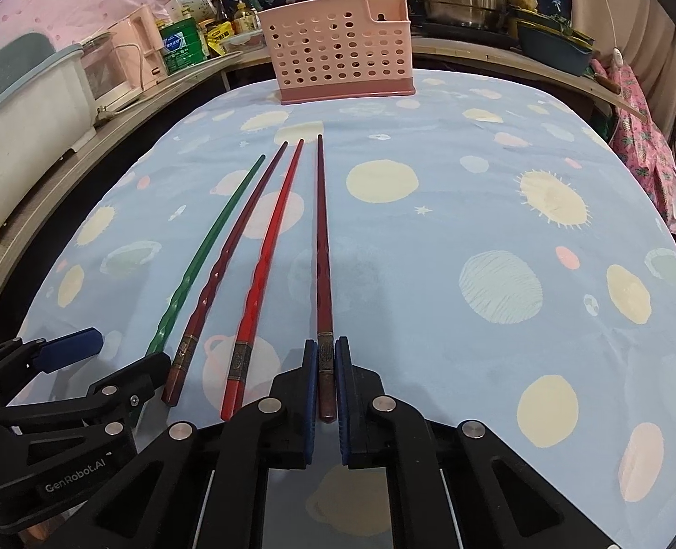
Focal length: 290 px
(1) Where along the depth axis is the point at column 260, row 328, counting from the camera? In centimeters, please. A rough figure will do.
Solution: 14 centimeters
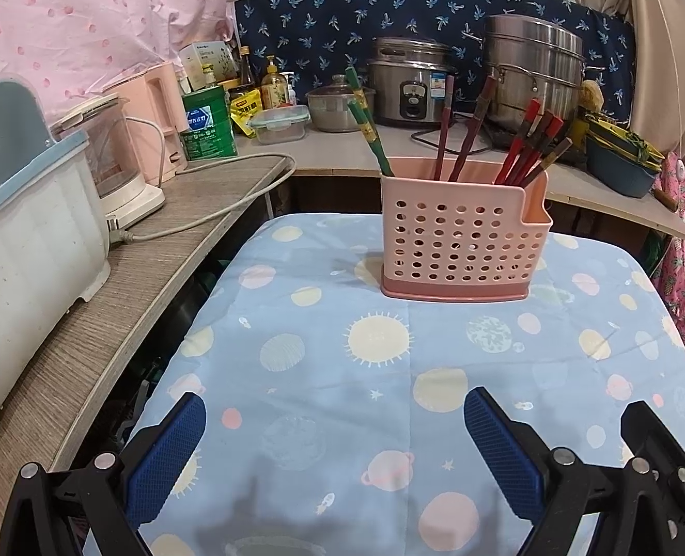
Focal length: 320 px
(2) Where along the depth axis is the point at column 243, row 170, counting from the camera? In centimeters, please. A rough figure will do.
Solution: 55 centimeters
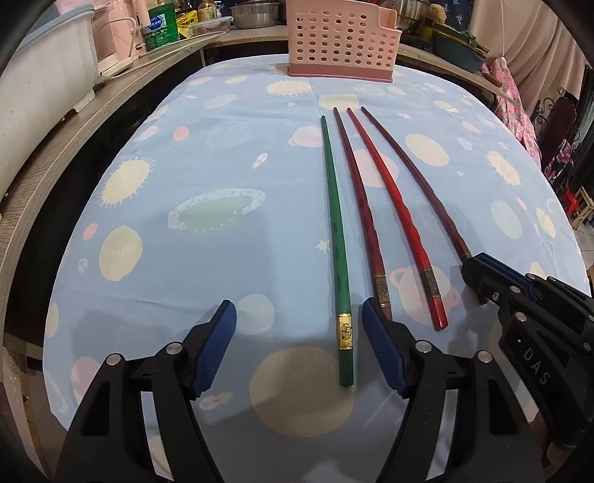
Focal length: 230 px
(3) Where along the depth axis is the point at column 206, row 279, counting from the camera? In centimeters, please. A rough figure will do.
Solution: 13 centimeters
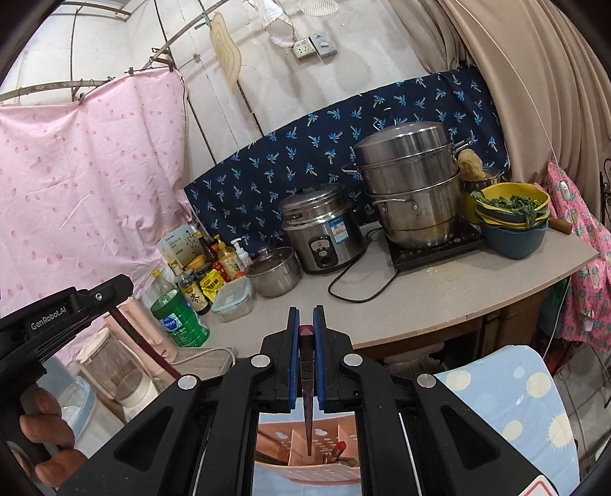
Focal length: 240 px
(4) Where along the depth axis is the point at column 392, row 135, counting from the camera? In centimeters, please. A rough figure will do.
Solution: 48 centimeters
